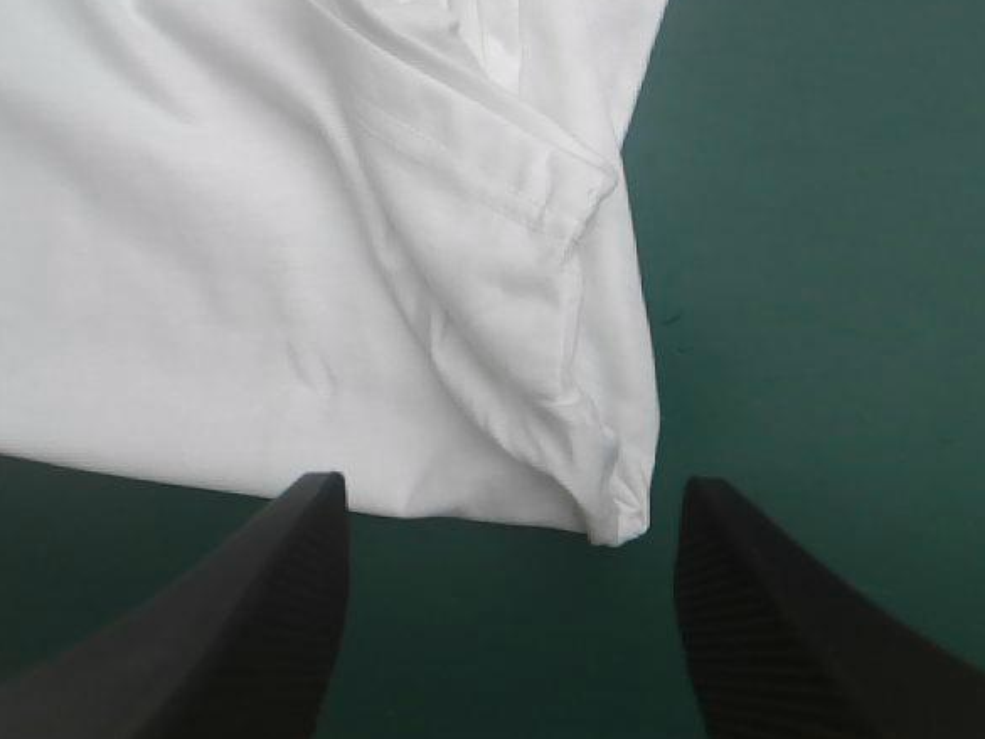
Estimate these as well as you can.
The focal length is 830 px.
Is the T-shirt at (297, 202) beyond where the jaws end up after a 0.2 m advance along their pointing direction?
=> no
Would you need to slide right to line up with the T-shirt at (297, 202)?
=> no
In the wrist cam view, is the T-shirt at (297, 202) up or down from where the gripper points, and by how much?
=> 0.014 m up
